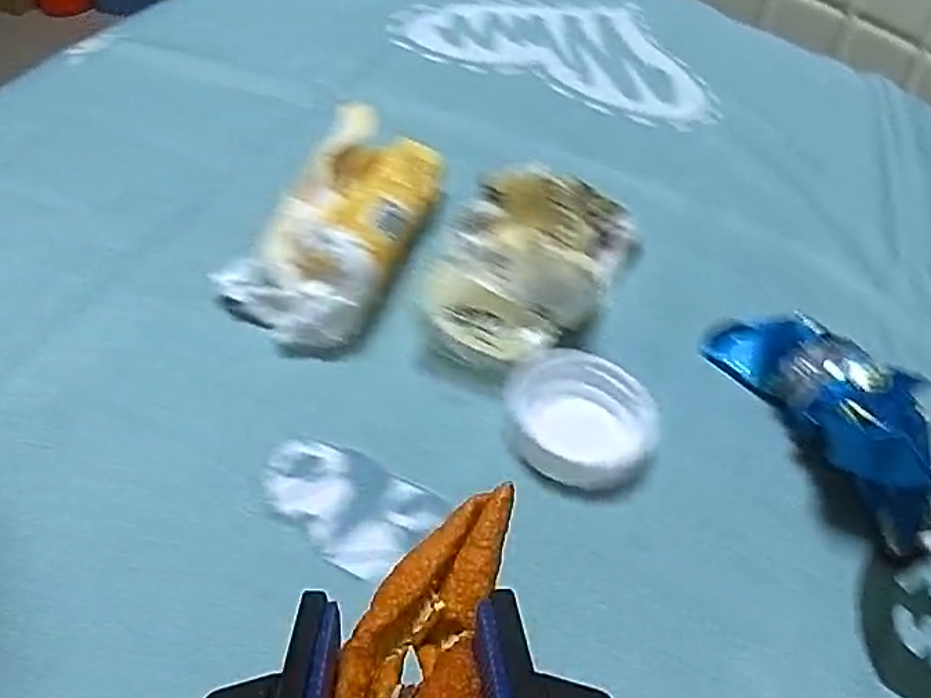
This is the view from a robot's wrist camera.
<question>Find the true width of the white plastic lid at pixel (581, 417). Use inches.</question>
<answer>~1.7 in</answer>
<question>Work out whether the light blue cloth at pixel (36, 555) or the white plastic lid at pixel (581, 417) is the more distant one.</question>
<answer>the white plastic lid</answer>
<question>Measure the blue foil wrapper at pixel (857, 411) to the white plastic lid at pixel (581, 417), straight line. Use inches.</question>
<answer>~3.0 in</answer>
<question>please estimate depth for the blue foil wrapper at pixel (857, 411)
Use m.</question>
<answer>~0.205 m</answer>
